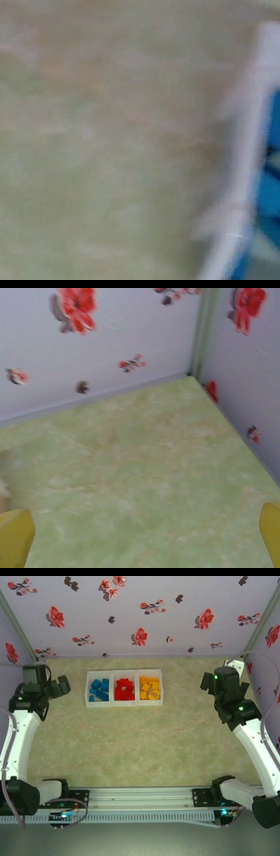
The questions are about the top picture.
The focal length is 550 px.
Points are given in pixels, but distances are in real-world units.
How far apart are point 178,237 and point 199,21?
0.173 meters

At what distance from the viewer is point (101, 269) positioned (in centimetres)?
35.7

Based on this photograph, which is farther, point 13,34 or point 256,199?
point 13,34

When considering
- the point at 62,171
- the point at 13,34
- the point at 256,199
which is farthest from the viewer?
the point at 13,34

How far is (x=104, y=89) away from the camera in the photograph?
1.328 ft

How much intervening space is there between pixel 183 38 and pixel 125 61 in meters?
0.052

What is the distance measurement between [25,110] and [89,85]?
0.166 ft

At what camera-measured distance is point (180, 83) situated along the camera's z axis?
0.420 metres

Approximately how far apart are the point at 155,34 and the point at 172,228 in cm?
15.1

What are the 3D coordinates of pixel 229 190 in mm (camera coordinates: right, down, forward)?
(49, 28, 318)

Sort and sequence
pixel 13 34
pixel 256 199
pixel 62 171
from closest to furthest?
1. pixel 256 199
2. pixel 62 171
3. pixel 13 34

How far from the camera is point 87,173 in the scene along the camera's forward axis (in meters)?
0.378

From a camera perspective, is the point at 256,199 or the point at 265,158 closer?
the point at 256,199

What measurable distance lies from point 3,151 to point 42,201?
44 mm

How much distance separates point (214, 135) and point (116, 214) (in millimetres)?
95

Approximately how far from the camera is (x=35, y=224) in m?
0.357

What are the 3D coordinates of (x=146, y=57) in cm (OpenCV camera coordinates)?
(0.4, -6.3, 42.2)

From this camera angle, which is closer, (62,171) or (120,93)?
(62,171)

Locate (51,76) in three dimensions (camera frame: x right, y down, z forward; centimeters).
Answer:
(-6.5, -4.6, 39.9)

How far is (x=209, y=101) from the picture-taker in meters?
0.420

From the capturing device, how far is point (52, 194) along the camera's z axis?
36.7 centimetres

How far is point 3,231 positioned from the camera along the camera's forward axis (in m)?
0.351

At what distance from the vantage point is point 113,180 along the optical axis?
14.96 inches
